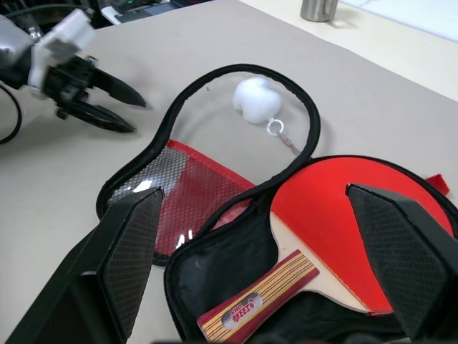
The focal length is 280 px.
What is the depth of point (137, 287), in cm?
7.6
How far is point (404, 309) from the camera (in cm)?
7.2
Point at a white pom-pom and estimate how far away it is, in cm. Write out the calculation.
Pixel: (258, 103)
Endpoints: (241, 81), (270, 119)
Size in the image = √((270 − 241)² + (119 − 81)²) = 48 px
Physical size ≈ 6.1 cm
Distance from the camera = focal length × physical size ÷ size in the image = 280 × 6.1 ÷ 48 = 35.6 cm
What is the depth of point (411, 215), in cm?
7.3
